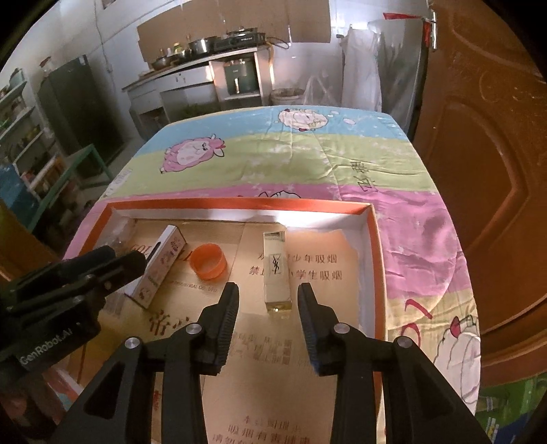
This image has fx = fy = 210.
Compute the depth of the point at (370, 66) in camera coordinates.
approx. 0.758 m
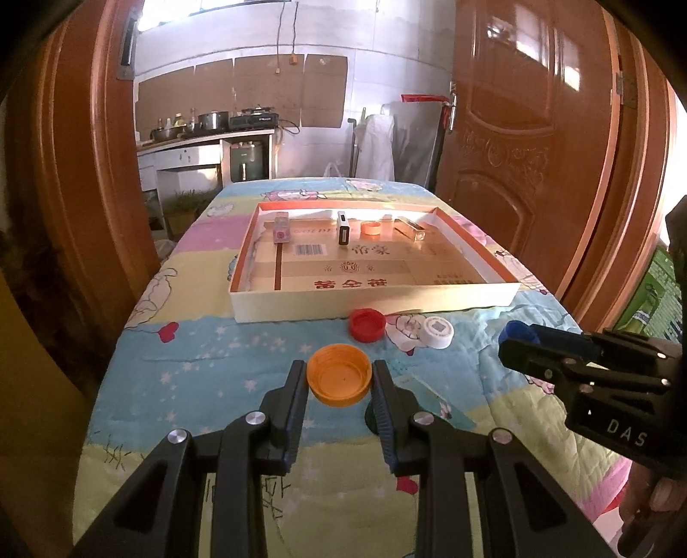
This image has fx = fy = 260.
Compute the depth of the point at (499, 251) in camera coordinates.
approx. 0.387 m
